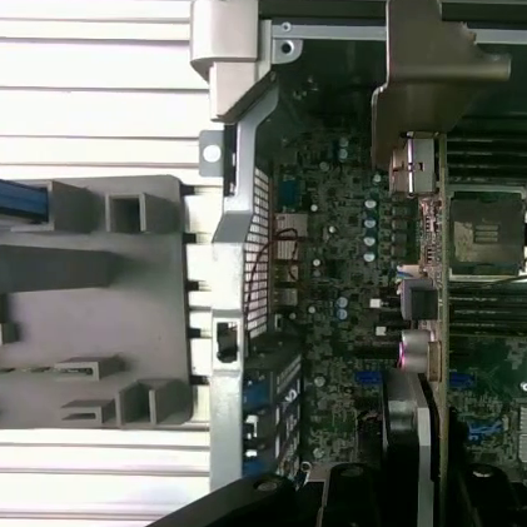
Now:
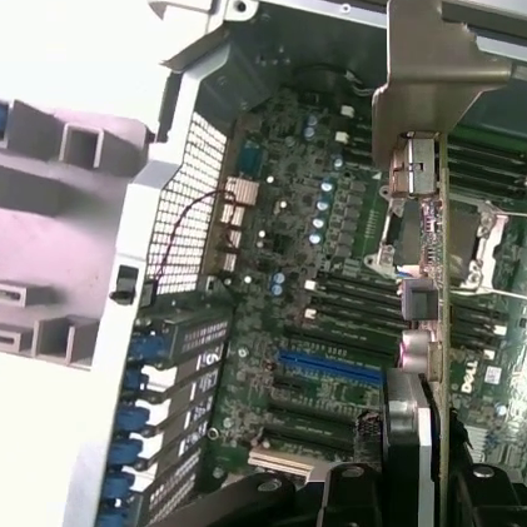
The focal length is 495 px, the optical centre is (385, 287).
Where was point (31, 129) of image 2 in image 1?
[70, 206]
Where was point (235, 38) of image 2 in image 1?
[280, 79]
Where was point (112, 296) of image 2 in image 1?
[218, 355]
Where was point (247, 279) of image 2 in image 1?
[311, 310]
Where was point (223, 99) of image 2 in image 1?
[265, 140]
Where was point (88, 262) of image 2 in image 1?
[148, 324]
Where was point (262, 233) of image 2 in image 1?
[316, 262]
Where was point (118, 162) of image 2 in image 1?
[159, 220]
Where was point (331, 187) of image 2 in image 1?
[374, 203]
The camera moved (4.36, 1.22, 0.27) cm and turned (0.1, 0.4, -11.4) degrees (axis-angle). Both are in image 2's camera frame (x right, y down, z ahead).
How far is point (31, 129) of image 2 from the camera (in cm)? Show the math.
In image 1: (70, 206)
Lens distortion: too large to triangulate
Estimated depth ≈ 38.1 cm
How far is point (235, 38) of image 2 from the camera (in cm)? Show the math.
In image 1: (280, 79)
Lens distortion: small
Without the rotation = (280, 79) rotated by (-0.1, -0.4, 11.4) degrees = (320, 63)
Parallax in x = 320 − 235 = 85 px
Pixels from centre = 320 − 385 = -65 px
Depth = (focal length × move right − pixels from centre × move ahead) ÷ parallax = (495 × 4.36 − (-65) × 0.27) ÷ 85 = (2158.2 − (-17.55)) ÷ 85 = 2175.75 ÷ 85 = 25.6 cm
